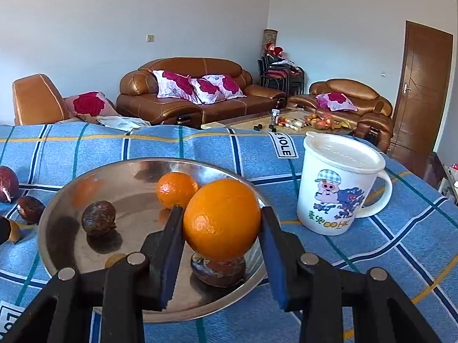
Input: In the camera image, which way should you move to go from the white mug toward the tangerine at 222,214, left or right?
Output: left
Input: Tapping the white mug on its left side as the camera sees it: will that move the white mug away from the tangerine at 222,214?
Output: yes
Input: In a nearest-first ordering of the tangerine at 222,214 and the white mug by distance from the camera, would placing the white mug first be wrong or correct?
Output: wrong
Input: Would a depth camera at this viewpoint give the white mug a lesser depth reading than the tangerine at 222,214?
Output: no
